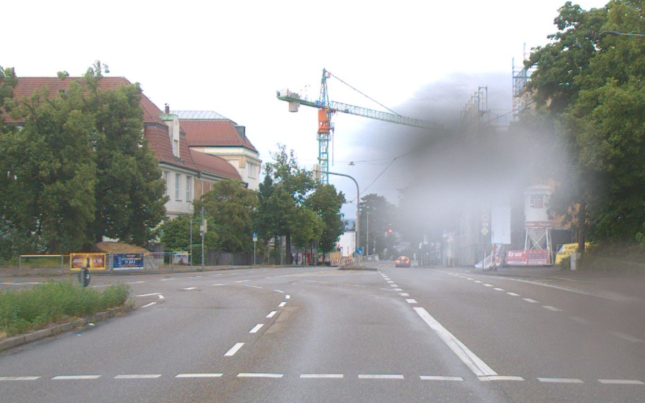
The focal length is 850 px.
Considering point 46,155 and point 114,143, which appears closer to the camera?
point 46,155

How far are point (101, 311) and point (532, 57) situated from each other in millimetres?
34385

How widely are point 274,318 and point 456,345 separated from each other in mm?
5235

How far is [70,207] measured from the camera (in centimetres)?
5181

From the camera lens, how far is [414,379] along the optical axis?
9.40 metres

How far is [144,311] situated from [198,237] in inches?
1926

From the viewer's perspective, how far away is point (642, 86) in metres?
38.6

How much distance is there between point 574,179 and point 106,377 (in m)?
32.6

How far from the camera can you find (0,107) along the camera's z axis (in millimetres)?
60116

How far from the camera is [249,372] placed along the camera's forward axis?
32.1 feet

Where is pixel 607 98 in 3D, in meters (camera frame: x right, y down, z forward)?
(12.68, -4.38, 37.13)

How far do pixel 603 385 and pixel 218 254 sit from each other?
64054 mm

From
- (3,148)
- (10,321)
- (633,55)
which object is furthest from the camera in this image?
(3,148)

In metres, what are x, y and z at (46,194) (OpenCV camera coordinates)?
(-15.84, -0.35, 50.02)

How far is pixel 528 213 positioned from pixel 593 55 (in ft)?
85.7

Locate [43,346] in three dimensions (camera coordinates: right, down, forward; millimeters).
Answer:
(-4608, 2284, 14253)

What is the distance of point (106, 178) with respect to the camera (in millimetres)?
59067

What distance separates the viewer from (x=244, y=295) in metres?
24.9

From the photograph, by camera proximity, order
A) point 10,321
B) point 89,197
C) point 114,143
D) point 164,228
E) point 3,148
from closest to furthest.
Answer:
point 10,321
point 3,148
point 89,197
point 114,143
point 164,228

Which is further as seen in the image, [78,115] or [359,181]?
[359,181]

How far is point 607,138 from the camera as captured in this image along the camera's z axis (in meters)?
37.9

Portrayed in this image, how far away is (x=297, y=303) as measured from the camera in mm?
21366

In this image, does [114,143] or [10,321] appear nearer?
[10,321]
